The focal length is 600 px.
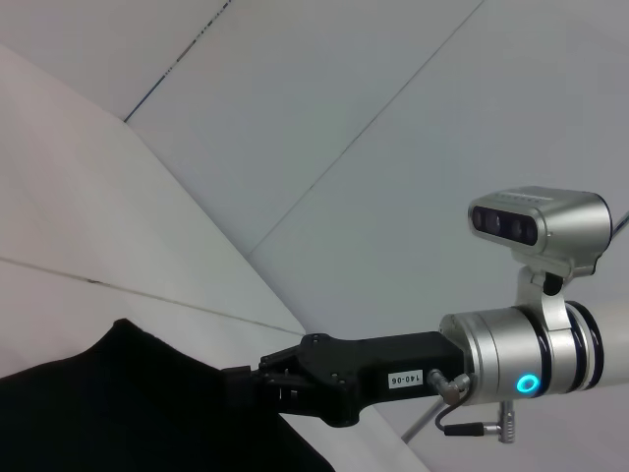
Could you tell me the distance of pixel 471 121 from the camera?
923mm

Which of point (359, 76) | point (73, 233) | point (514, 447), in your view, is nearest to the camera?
point (73, 233)

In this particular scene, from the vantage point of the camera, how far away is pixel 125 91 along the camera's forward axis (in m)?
1.100

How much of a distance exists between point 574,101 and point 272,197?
19.06 inches

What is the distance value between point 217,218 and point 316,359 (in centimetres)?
67.8

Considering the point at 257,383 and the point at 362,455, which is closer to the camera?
the point at 257,383

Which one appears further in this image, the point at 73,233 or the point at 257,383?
the point at 73,233

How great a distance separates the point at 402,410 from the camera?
860 millimetres

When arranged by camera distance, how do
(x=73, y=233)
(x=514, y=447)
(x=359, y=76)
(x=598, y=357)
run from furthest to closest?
(x=359, y=76), (x=514, y=447), (x=73, y=233), (x=598, y=357)

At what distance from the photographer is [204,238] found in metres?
0.894

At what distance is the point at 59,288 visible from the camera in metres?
0.446

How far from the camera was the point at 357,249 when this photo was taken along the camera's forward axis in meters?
0.942

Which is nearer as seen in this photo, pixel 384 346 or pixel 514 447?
pixel 384 346

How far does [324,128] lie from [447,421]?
0.503m

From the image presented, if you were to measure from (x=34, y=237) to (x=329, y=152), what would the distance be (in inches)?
23.45

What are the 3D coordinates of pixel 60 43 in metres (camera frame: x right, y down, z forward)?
(-0.393, -0.312, 0.961)

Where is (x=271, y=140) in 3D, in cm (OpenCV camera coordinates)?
(-6.3, -17.4, 104.4)

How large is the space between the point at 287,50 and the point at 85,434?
871 mm

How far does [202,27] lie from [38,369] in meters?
0.917

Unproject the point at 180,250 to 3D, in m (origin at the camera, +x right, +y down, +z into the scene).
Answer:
(-0.160, 0.013, 0.753)

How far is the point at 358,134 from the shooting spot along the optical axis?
0.988 m

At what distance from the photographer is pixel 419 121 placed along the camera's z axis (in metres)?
0.955

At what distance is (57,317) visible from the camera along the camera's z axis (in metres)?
0.412
